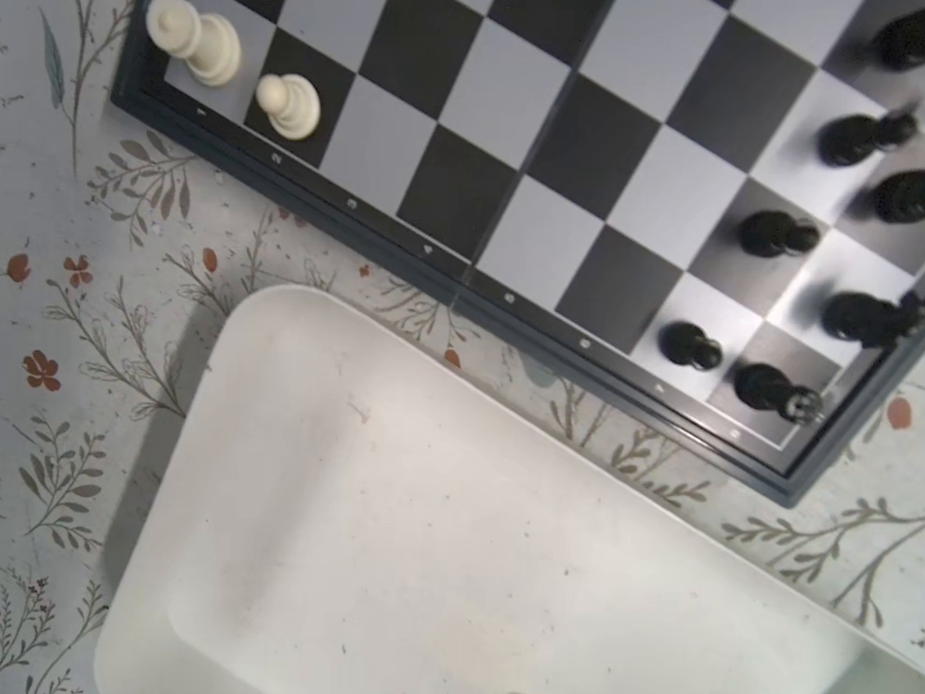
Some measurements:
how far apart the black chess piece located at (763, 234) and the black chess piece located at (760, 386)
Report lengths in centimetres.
Close to 4.1 centimeters.

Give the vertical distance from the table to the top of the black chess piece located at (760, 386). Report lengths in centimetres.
It reaches 4.5 centimeters.

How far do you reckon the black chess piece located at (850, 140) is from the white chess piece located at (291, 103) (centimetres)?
The distance is about 15.0 centimeters.

